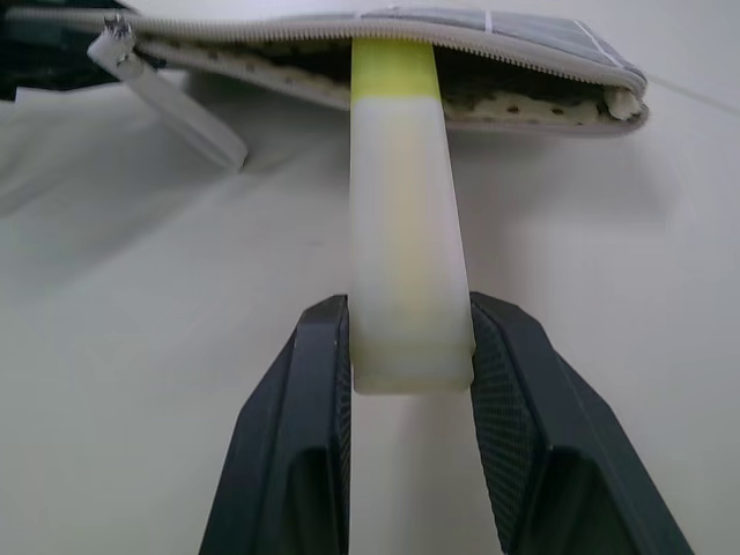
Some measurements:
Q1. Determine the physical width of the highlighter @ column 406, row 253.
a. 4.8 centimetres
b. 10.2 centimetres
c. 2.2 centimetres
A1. c. 2.2 centimetres

